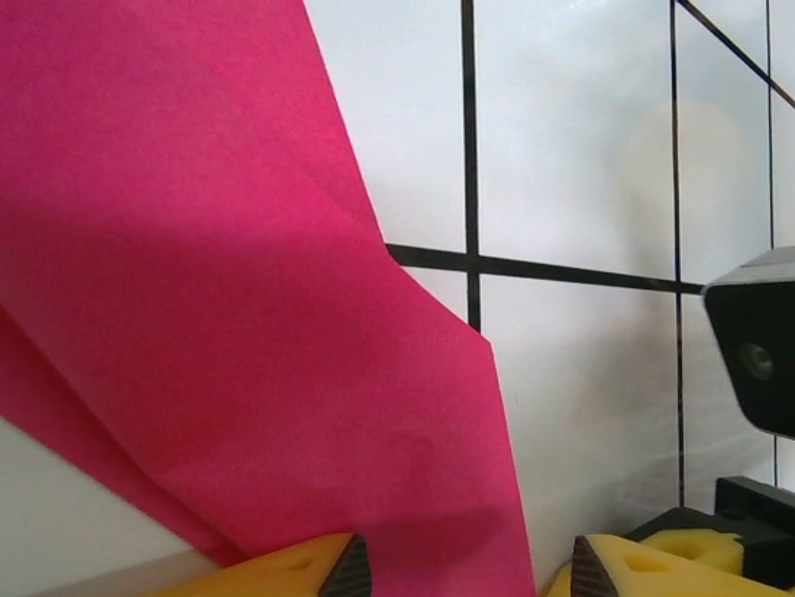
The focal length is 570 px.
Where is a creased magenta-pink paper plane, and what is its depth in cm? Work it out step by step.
Pixel: (207, 293)
Edges: (107, 483), (391, 262)
Span in the image = √((391 − 107)² + (483 − 262)²) = 360 px
Real span ≈ 5.0 cm
Depth = focal length × real span ÷ span in the image = 570 × 5.0 ÷ 360 = 7.9 cm
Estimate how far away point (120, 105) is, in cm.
7.1
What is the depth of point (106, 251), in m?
0.068
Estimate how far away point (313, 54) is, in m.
0.093
